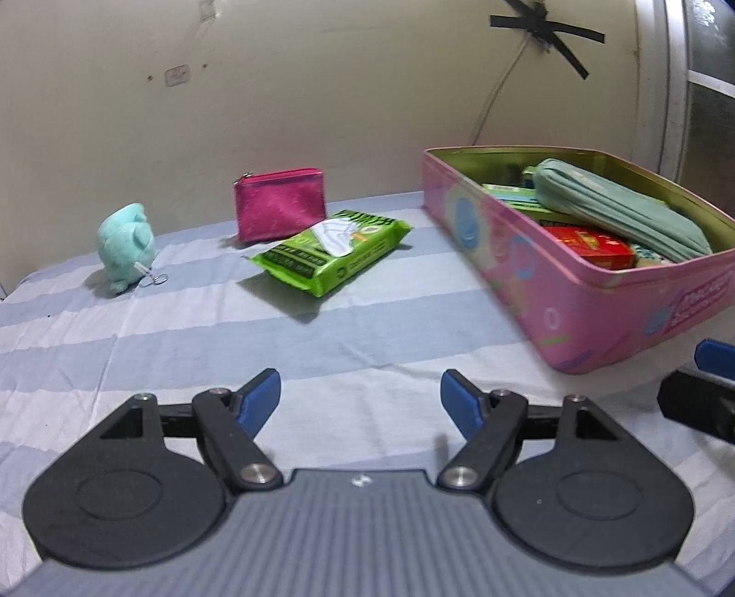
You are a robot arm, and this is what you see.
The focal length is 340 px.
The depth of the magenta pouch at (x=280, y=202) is 35 cm.
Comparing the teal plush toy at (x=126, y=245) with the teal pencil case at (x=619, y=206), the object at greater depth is the teal plush toy.
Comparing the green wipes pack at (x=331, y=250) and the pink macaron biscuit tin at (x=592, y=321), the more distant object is the green wipes pack.
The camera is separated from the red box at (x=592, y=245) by 25 cm.
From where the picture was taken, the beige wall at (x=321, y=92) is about 37 cm away.
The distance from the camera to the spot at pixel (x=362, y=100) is 39 cm.
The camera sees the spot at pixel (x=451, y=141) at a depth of 43 cm.
